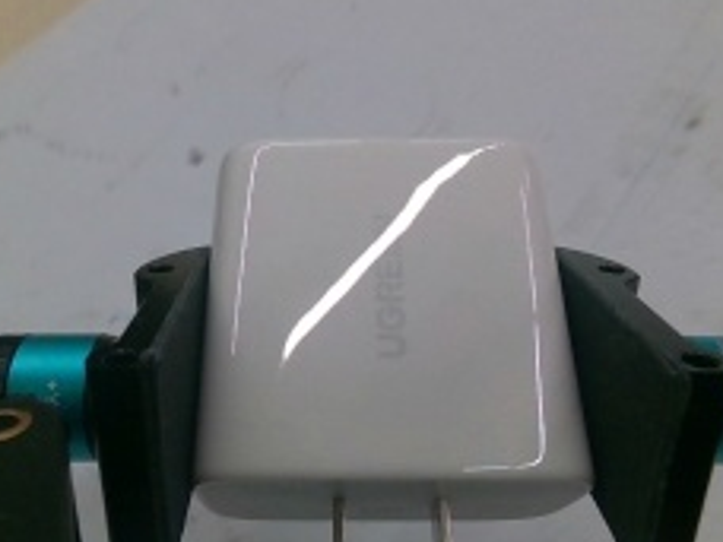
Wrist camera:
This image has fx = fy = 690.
Operator: How far from the camera would you say the glossy white charger seen at <391, 337> is? I need it in cm. Roughly is fine. Spell it out.
Robot: nine centimetres
Operator: Kindly provide the distance between the glossy white charger seen at <391, 337> and point <632, 223>. I need it in cm. Roughly is fine. Spell it out.
Robot: twelve centimetres
Operator: What's the camera's distance to point <144, 413>? I need it in cm. Roughly is fine. Spell it out.
Robot: seven centimetres
Operator: Need to know if point <670, 36> is further from the camera than point <657, 400>.
Robot: yes
Operator: Say how far point <670, 36> is from point <657, 400>. I need it in cm. Roughly is fine. Spell it out.
Robot: nineteen centimetres
Operator: What distance is point <141, 534> from the camera at? I need it in cm. Roughly is fine. Spell it out.
Robot: eight centimetres
